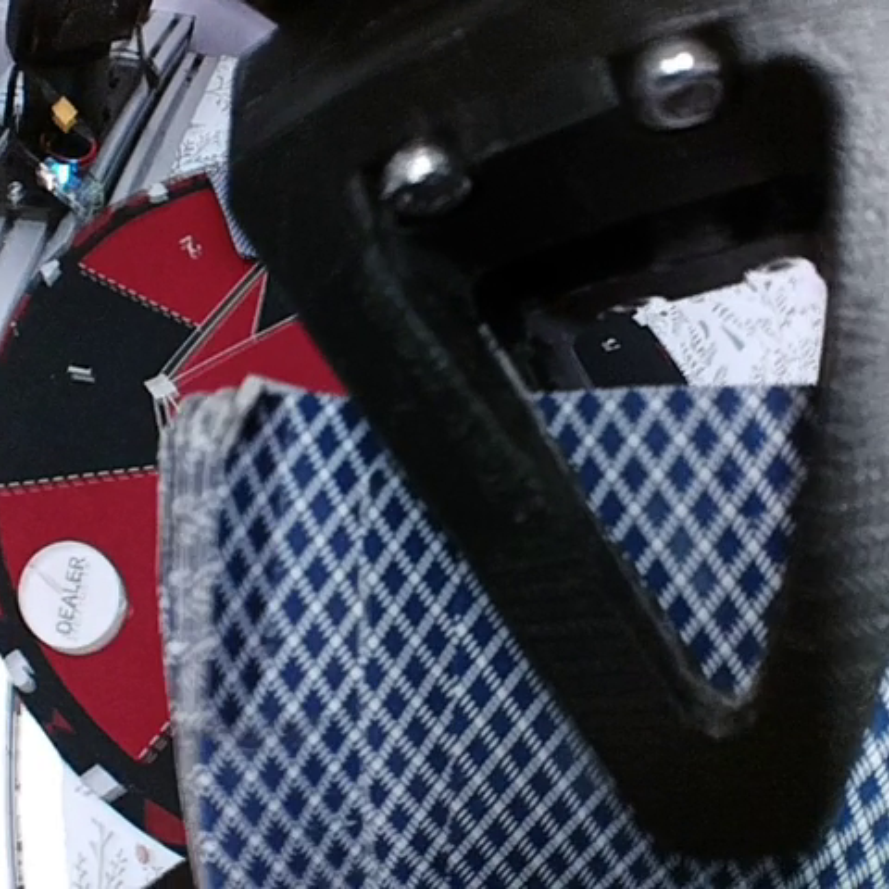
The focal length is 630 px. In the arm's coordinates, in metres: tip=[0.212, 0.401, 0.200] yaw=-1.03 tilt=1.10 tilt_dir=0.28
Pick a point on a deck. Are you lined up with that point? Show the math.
Deck: at (382, 704)
Spot straight below the gripper: (522, 763)
Error right in the picture ≈ -0.033 m
Error up in the picture ≈ 0.001 m
Picture right, in the arm's axes = (cos(yaw), sin(yaw)) = (cos(-1.03), sin(-1.03)) = (0.515, -0.857)
Picture up, in the arm's axes = (-sin(yaw), cos(yaw)) = (0.857, 0.515)
Move = error right × picture right + error up × picture up = -0.033 × (0.515, -0.857) + 0.001 × (0.857, 0.515) = (-0.016, 0.029) m
New position = tip + move = (0.212, 0.401) + (-0.016, 0.029) = (0.196, 0.430) m
Distance to move = √((-0.016)² + 0.029²) = 0.033 m
Lined up (within 0.02 m)? 0.033 ≥ 0.02, so no
